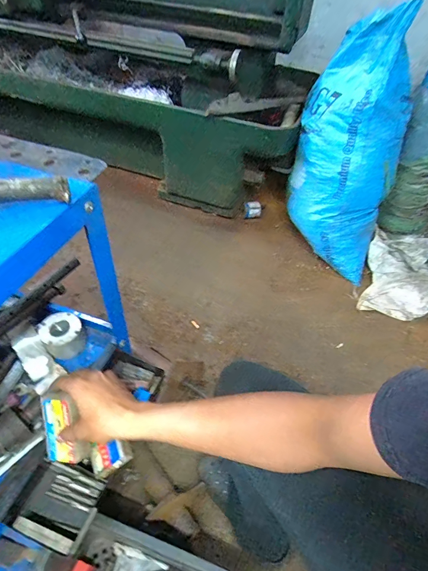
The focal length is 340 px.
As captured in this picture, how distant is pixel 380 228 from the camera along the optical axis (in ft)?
4.67

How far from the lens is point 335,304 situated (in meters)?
1.27

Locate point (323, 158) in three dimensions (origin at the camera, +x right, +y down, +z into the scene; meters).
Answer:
(0.394, -0.455, 1.248)

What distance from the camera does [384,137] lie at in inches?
45.85

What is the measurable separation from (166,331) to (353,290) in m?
0.73

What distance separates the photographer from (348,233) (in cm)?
134.4

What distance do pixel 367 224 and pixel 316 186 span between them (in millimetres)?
286

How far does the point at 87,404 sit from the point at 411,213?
1.44m

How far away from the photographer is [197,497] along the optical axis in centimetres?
80.4

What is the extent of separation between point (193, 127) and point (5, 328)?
101.3 centimetres

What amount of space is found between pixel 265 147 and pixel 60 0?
0.87 metres

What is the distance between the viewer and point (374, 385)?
3.462 ft

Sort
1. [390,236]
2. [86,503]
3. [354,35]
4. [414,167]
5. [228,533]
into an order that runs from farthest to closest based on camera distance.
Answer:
[390,236], [414,167], [354,35], [228,533], [86,503]

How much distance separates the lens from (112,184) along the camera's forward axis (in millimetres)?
1604

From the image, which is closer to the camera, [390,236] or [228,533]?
[228,533]

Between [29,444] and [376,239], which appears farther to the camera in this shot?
[376,239]

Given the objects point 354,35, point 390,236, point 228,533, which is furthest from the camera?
point 390,236

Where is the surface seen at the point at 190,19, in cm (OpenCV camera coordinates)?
(-8.0, -90.6, 120.8)

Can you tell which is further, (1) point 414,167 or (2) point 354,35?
(1) point 414,167

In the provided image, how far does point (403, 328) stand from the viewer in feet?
4.00

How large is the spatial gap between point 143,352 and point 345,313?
29.30 inches

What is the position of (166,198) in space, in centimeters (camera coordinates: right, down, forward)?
(-22.3, -40.8, 164.0)

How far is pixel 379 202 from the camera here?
1345 millimetres
